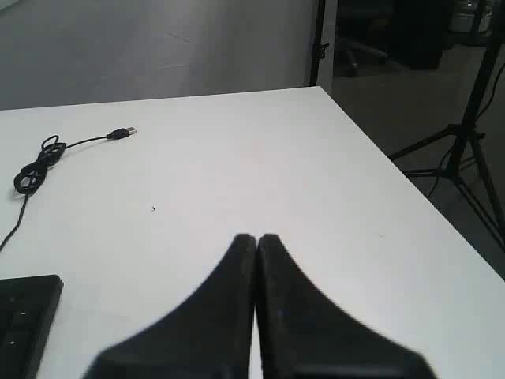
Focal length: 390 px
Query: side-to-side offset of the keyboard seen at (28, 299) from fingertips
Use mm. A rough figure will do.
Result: left 171 millimetres
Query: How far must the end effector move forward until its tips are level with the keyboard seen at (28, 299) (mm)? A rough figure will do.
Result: approximately 149 millimetres
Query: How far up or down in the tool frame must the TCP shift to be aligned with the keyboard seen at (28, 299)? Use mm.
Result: down 122 millimetres
